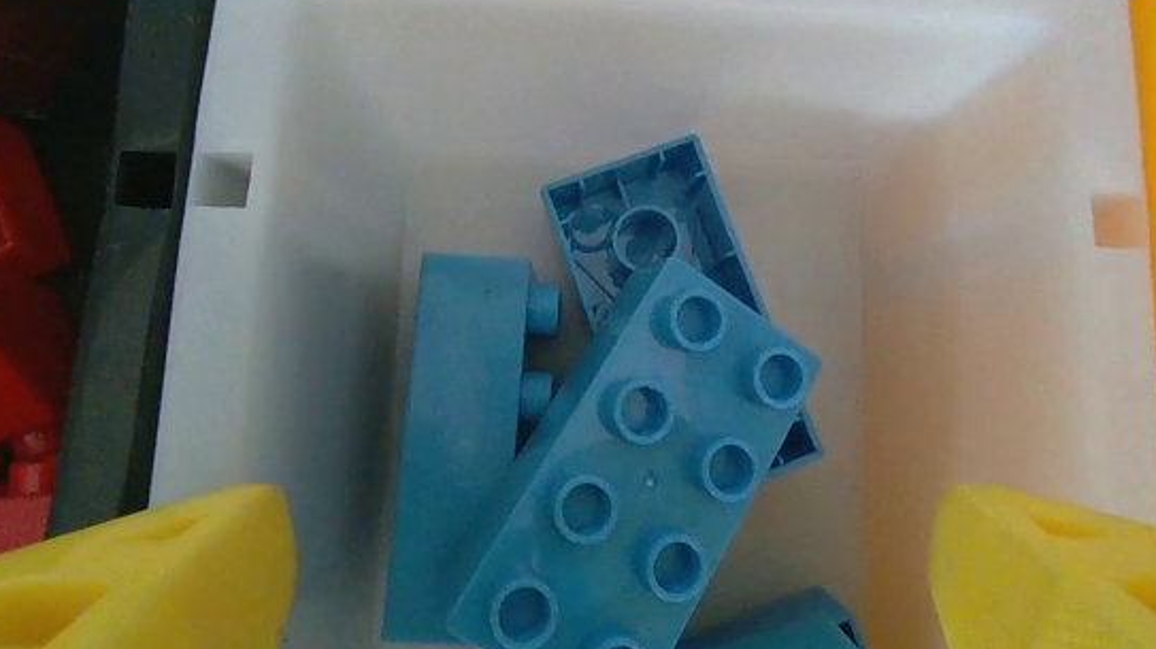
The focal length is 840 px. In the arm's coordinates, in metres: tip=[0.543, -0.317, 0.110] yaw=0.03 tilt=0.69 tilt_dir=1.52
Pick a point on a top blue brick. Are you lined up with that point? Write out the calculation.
Top blue brick: at (639, 488)
Spot straight below the gripper: (598, 502)
Offset right in the picture ≈ 0.006 m
Offset up in the picture ≈ 0.002 m
Picture right, in the arm's axes = (cos(yaw), sin(yaw)) = (cos(0.03), sin(0.03)) = (1.000, 0.030)
Picture up, in the arm's axes = (-sin(yaw), cos(yaw)) = (-0.030, 1.000)
Move = offset right × picture right + offset up × picture up = 0.006 × (1.000, 0.030) + 0.002 × (-0.030, 1.000) = (0.006, 0.002) m
Target = tip + move = (0.543, -0.317) + (0.006, 0.002) = (0.549, -0.315) m
Distance to move = √(0.006² + 0.002²) = 0.006 m
Lined up (within 0.02 m)? 0.006 < 0.02, so yes
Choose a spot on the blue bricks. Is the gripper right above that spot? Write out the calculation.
Blue bricks: at (469, 424)
Spot straight below the gripper: (598, 502)
Offset right in the picture ≈ -0.021 m
Offset up in the picture ≈ 0.012 m
Picture right, in the arm's axes = (cos(yaw), sin(yaw)) = (cos(0.03), sin(0.03)) = (1.000, 0.030)
Picture up, in the arm's axes = (-sin(yaw), cos(yaw)) = (-0.030, 1.000)
Move = offset right × picture right + offset up × picture up = -0.021 × (1.000, 0.030) + 0.012 × (-0.030, 1.000) = (-0.021, 0.011) m
Target = tip + move = (0.543, -0.317) + (-0.021, 0.011) = (0.522, -0.306) m
Distance to move = √((-0.021)² + 0.011²) = 0.024 m
Lined up (within 0.02 m)? 0.024 ≥ 0.02, so no
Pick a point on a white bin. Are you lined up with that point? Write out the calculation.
White bin: at (256, 339)
Spot straight below the gripper: (598, 502)
Offset right in the picture ≈ -0.042 m
Offset up in the picture ≈ 0.022 m
Picture right, in the arm's axes = (cos(yaw), sin(yaw)) = (cos(0.03), sin(0.03)) = (1.000, 0.030)
Picture up, in the arm's axes = (-sin(yaw), cos(yaw)) = (-0.030, 1.000)
Move = offset right × picture right + offset up × picture up = -0.042 × (1.000, 0.030) + 0.022 × (-0.030, 1.000) = (-0.043, 0.021) m
Target = tip + move = (0.543, -0.317) + (-0.043, 0.021) = (0.500, -0.296) m
Distance to move = √((-0.043)² + 0.021²) = 0.048 m
Lined up (within 0.02 m)? 0.048 ≥ 0.02, so no
